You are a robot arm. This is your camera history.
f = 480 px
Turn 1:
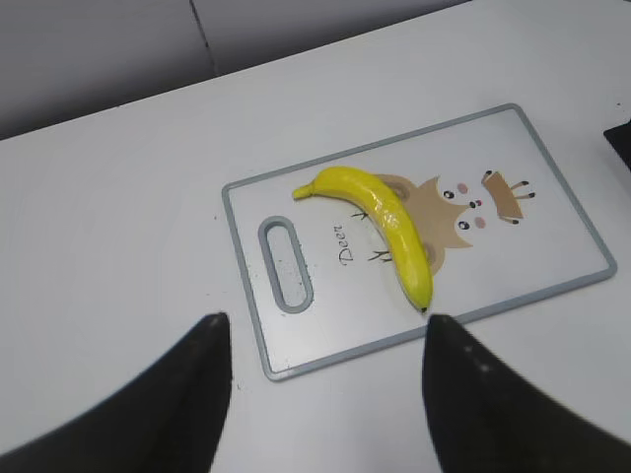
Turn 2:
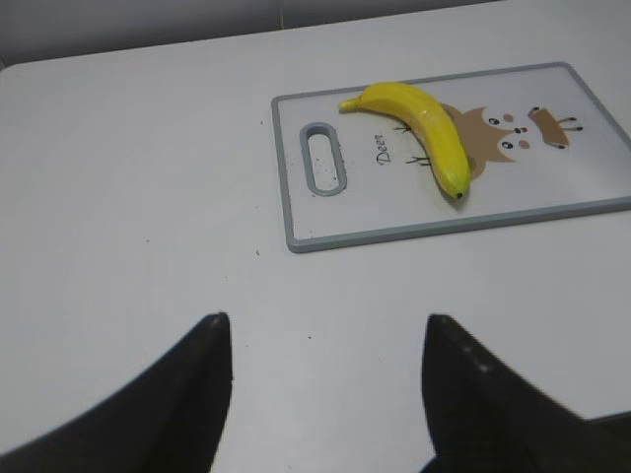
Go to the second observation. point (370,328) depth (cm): 39.3
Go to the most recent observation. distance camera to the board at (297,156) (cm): 51.6
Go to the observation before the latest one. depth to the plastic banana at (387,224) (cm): 49.2
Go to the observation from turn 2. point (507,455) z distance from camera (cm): 7.1
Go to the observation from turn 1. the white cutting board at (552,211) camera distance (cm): 52.3
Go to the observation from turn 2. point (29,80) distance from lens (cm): 63.5
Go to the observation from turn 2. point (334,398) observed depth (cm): 36.0
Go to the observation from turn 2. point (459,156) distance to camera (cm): 45.9
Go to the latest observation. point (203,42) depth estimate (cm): 67.7
